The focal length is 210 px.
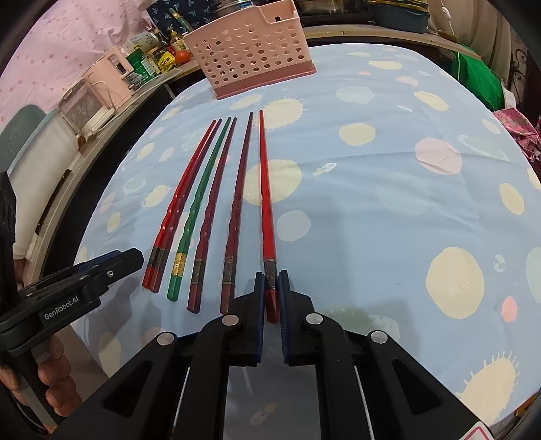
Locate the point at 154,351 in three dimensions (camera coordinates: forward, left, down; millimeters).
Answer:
(52, 38, 41)

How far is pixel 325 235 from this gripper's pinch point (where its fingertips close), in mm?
46

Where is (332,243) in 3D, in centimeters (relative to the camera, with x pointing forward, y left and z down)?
(12.9, -3.9, 1.0)

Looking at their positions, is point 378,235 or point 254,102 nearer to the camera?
point 378,235

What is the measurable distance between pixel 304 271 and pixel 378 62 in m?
0.38

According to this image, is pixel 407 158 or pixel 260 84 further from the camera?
pixel 260 84

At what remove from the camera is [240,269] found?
141 mm

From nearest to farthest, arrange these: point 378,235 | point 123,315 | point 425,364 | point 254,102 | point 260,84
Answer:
1. point 425,364
2. point 378,235
3. point 123,315
4. point 254,102
5. point 260,84

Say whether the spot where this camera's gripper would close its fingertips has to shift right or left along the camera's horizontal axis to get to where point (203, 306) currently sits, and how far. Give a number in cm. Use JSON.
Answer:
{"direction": "left", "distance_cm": 4.9}

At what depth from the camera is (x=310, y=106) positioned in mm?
213

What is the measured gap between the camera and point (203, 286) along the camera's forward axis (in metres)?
0.14

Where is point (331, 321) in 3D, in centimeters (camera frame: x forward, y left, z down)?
(7.0, -2.2, 3.5)

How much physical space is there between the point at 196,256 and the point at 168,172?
0.15m

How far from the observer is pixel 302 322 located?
0.07m

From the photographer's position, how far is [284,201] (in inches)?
6.23

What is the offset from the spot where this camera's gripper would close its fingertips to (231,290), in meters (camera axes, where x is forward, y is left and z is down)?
(0.004, 0.028, 0.005)

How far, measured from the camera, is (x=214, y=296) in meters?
0.14

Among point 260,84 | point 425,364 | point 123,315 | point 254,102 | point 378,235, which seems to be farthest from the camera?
point 260,84

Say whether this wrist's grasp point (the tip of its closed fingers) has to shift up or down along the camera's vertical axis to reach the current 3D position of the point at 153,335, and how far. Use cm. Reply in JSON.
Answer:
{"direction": "down", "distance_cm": 5.2}

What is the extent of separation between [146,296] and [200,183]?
0.396 ft

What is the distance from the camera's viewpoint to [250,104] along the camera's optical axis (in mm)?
264

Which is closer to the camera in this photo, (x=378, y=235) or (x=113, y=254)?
(x=378, y=235)

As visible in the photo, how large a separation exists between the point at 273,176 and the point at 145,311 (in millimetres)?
164

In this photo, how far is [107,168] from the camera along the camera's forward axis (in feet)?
1.65

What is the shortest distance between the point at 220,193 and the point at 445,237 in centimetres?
18.5

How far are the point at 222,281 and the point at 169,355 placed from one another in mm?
86

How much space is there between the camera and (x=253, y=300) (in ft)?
0.29
